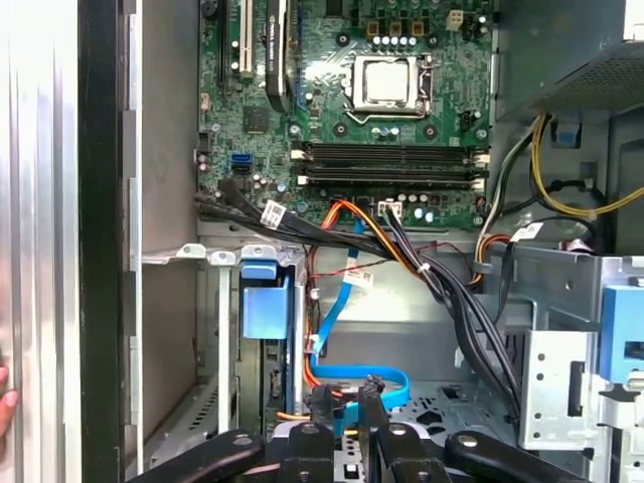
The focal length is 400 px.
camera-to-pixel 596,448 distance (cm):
19.9
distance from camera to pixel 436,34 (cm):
33.0
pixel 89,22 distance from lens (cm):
17.9
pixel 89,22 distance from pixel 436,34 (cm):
26.3
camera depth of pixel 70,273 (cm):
36.4
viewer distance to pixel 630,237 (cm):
31.0
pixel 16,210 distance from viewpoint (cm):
36.1
